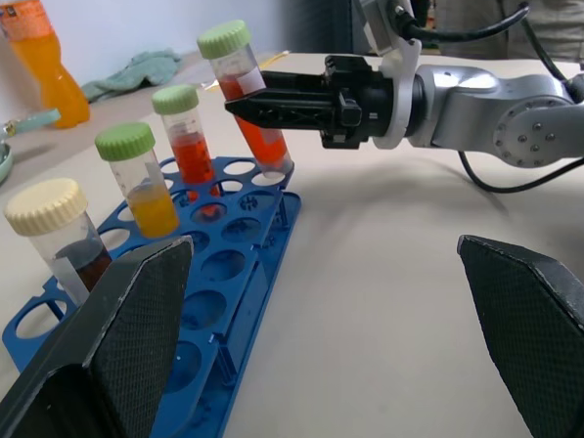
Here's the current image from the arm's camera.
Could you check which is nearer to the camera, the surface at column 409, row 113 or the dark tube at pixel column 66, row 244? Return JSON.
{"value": "dark tube at pixel column 66, row 244"}
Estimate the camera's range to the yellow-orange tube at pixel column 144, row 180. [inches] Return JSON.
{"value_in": 9.6}
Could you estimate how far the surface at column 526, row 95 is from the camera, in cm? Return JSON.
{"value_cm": 25.7}
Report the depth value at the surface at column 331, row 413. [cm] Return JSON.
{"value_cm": 19.9}
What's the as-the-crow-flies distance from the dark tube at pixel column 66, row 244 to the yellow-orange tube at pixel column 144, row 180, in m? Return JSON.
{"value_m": 0.069}
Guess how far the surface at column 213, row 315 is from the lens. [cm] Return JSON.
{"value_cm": 21.3}
